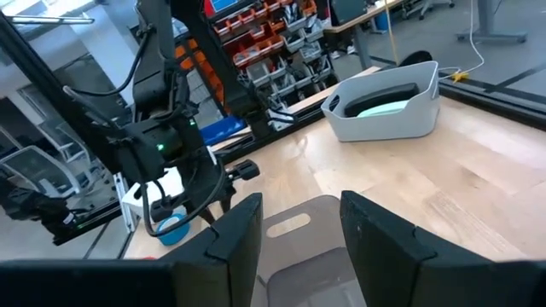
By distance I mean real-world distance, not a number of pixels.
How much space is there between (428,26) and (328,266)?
4.245m

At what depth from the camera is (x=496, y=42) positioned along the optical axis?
8.191ft

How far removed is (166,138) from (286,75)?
6.635ft

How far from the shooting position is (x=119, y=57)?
4360mm

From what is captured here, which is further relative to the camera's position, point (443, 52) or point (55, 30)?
point (55, 30)

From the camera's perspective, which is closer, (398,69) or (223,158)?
(398,69)

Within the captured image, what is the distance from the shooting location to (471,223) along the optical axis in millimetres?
308

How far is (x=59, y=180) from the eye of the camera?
9.897 feet

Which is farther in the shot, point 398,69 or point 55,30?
point 55,30

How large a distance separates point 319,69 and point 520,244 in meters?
2.153

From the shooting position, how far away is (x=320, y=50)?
2188 mm

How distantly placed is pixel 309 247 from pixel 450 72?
2.634 metres

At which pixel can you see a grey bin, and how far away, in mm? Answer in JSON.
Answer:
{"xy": [384, 115], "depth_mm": 472}

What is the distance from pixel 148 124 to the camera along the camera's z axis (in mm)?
362

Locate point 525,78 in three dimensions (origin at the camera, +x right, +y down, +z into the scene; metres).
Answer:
(1.747, -0.541, 1.911)

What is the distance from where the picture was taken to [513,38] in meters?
2.419

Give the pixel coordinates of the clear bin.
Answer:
(299, 225)

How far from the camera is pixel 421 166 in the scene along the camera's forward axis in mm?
413

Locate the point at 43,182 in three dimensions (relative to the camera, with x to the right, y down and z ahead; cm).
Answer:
(-251.8, 28.7, 298.7)
